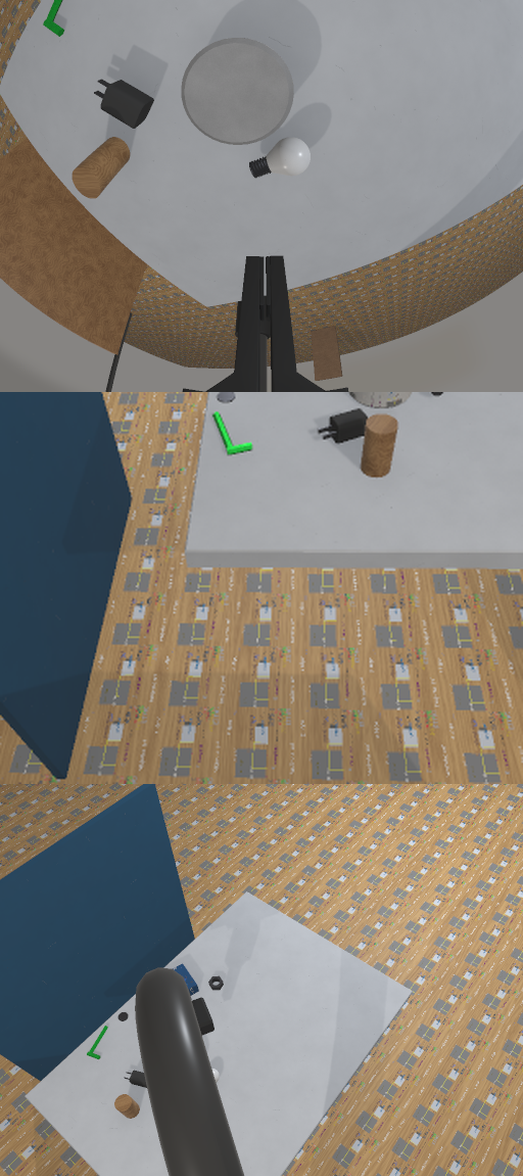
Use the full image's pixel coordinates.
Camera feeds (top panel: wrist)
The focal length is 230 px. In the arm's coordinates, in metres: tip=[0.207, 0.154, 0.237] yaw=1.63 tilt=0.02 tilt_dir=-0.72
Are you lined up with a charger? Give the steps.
Charger: at (125, 102)
Spot straight below the gripper: (264, 140)
Error right in the picture ≈ -0.117 m
Error up in the picture ≈ 0.056 m
Picture right, in the arm's axes = (cos(yaw), sin(yaw)) = (cos(1.63), sin(1.63)) = (-0.059, 0.998)
Picture up, in the arm's axes = (-sin(yaw), cos(yaw)) = (-0.998, -0.059)
Move = error right * picture right + error up * picture up = -0.117 * (-0.059, 0.998) + 0.056 * (-0.998, -0.059) = (-0.049, -0.120) m
Target = tip + move = (0.207, 0.154) + (-0.049, -0.120) = (0.158, 0.034) m
Length of the move = sqrt((-0.049)^2 + (-0.120)^2) = 0.130 m
Lined up (within 0.02 m)? 0.130 >= 0.02, so no
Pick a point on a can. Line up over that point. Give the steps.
Can: at (237, 91)
Spot straight below the gripper: (264, 140)
Error right in the picture ≈ -0.019 m
Error up in the picture ≈ 0.056 m
Picture right, in the arm's axes = (cos(yaw), sin(yaw)) = (cos(1.63), sin(1.63)) = (-0.059, 0.998)
Picture up, in the arm's axes = (-sin(yaw), cos(yaw)) = (-0.998, -0.059)
Move = error right * picture right + error up * picture up = -0.019 * (-0.059, 0.998) + 0.056 * (-0.998, -0.059) = (-0.055, -0.022) m
Target = tip + move = (0.207, 0.154) + (-0.055, -0.022) = (0.152, 0.132) m
Length of the move = sqrt((-0.055)^2 + (-0.022)^2) = 0.059 m
Lined up to begin with (within 0.02 m)? 0.059 >= 0.02, so no
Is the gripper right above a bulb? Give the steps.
Bulb: at (283, 158)
Spot straight below the gripper: (264, 140)
Error right in the picture ≈ 0.016 m
Error up in the picture ≈ -0.002 m
Picture right, in the arm's axes = (cos(yaw), sin(yaw)) = (cos(1.63), sin(1.63)) = (-0.059, 0.998)
Picture up, in the arm's axes = (-sin(yaw), cos(yaw)) = (-0.998, -0.059)
Move = error right * picture right + error up * picture up = 0.016 * (-0.059, 0.998) + (-0.002) * (-0.998, -0.059) = (0.001, 0.016) m
Target = tip + move = (0.207, 0.154) + (0.001, 0.016) = (0.208, 0.170) m
Length of the move = sqrt(0.001^2 + 0.016^2) = 0.016 m
Lined up (within 0.02 m)? 0.016 < 0.02, so yes
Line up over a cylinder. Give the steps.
Cylinder: at (100, 168)
Spot straight below the gripper: (264, 140)
Error right in the picture ≈ -0.148 m
Error up in the picture ≈ 0.007 m (as if seen from straight overhead; perspective puts the point's pixel below the landing spot)
Picture right, in the arm's axes = (cos(yaw), sin(yaw)) = (cos(1.63), sin(1.63)) = (-0.059, 0.998)
Picture up, in the arm's axes = (-sin(yaw), cos(yaw)) = (-0.998, -0.059)
Move = error right * picture right + error up * picture up = -0.148 * (-0.059, 0.998) + 0.007 * (-0.998, -0.059) = (0.002, -0.148) m
Target = tip + move = (0.207, 0.154) + (0.002, -0.148) = (0.209, 0.006) m
Length of the move = sqrt(0.002^2 + (-0.148)^2) = 0.148 m
Lined up to begin with (within 0.02 m)? 0.148 >= 0.02, so no
